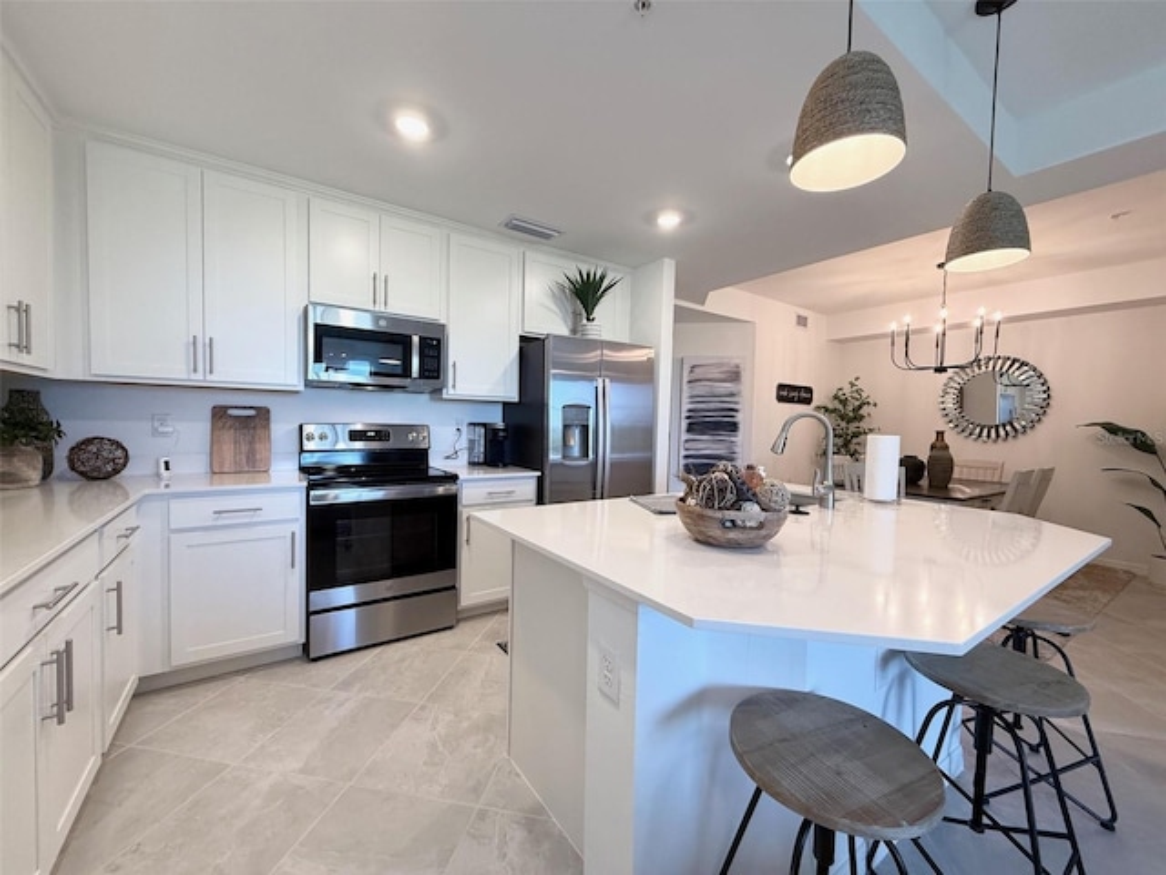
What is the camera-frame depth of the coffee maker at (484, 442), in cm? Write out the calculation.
Edges: (488, 422), (488, 466)
Physical size across the line of sight ≈ 31.2 cm
Size in pixels = 466 - 422 = 44 px
Focal length ≈ 480 px
Distance = focal length * physical size / size in pixels = 480 * 31.2 / 44 = 340.4 cm
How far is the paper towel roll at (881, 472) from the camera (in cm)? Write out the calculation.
Edges: (882, 433), (879, 502)
Physical size across the line of sight ≈ 30.3 cm
Size in pixels = sqrt((882 - 879)^2 + (502 - 433)^2) = 69 px
Distance = focal length * physical size / size in pixels = 480 * 30.3 / 69 = 210.8 cm
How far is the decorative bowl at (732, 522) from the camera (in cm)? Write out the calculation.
Edges: (675, 508), (787, 518)
Physical size across the line of sight ≈ 28.7 cm
Size in pixels = sqrt((787 - 675)^2 + (518 - 508)^2) = 112 px
Distance = focal length * physical size / size in pixels = 480 * 28.7 / 112 = 123.0 cm
